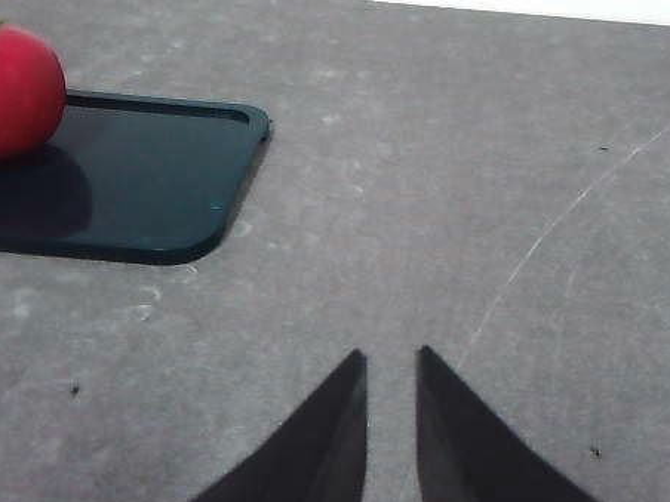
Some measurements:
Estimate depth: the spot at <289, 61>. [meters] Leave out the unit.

0.532

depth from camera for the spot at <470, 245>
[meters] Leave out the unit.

0.345

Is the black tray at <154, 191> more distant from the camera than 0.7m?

No.

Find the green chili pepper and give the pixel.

Not in view.

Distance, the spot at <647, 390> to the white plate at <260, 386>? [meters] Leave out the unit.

White plate not found.

